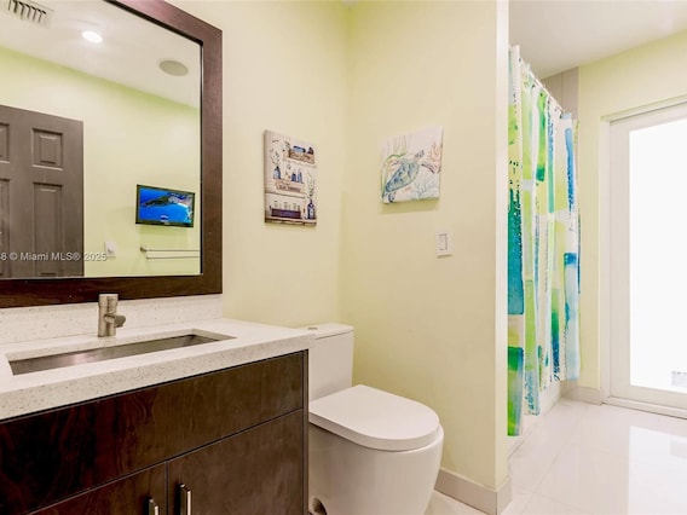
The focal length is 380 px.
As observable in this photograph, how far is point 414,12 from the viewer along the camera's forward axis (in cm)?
185

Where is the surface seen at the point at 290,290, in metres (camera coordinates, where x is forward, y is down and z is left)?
(1.81, 0.16, 0.25)

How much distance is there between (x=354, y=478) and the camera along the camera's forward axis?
133 cm

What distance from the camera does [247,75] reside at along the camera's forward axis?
163cm

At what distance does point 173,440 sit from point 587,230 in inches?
120

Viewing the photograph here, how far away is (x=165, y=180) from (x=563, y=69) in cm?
305

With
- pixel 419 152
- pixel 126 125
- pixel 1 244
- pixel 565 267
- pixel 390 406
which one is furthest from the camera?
pixel 565 267

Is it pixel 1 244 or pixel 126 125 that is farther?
pixel 126 125

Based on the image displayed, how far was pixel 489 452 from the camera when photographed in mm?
1579

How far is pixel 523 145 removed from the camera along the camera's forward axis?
1952 millimetres

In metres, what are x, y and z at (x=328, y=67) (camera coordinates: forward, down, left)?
(2.03, -1.02, 0.08)

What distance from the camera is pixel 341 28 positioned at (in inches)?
83.4

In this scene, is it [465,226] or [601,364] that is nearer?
[465,226]

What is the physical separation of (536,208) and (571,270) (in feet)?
2.28

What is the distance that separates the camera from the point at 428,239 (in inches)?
69.9

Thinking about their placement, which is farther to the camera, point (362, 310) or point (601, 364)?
point (601, 364)

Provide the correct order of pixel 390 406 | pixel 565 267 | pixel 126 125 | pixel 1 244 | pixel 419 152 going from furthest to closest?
pixel 565 267 > pixel 419 152 > pixel 390 406 > pixel 126 125 > pixel 1 244

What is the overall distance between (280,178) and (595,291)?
249 centimetres

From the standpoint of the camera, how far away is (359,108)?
209cm

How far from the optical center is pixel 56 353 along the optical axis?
3.25ft

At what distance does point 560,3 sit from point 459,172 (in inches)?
53.5

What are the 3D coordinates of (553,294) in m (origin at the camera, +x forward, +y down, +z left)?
(2.48, 0.24, -1.36)

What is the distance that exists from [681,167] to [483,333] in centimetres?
215
